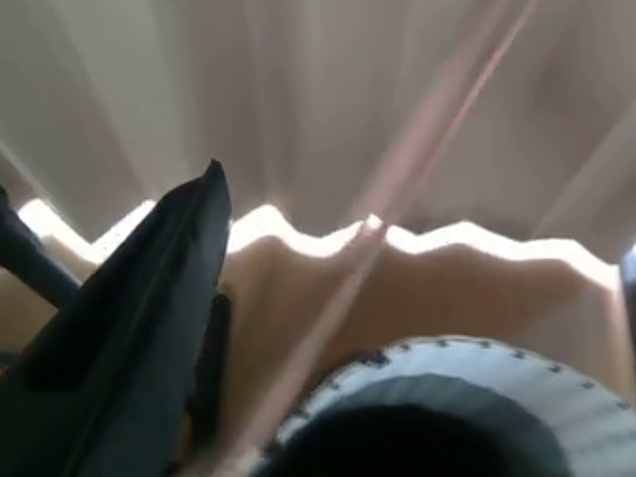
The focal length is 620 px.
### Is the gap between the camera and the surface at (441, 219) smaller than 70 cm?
No.

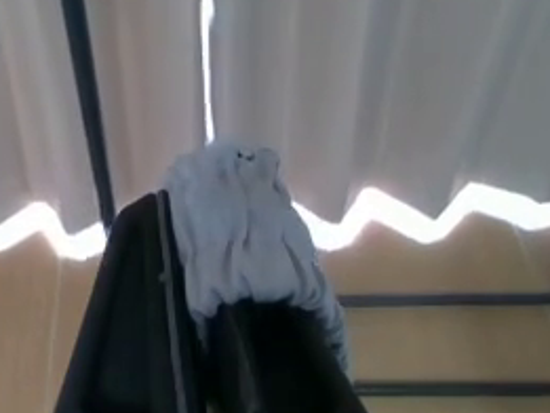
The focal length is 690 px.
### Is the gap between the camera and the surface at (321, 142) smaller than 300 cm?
Yes.

